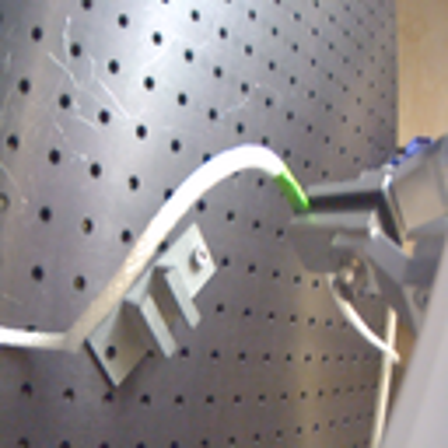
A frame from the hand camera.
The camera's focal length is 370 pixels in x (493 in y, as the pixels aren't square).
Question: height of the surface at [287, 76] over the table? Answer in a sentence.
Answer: It's 0.0 cm up.

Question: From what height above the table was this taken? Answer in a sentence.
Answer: The camera is at 20.7 cm.

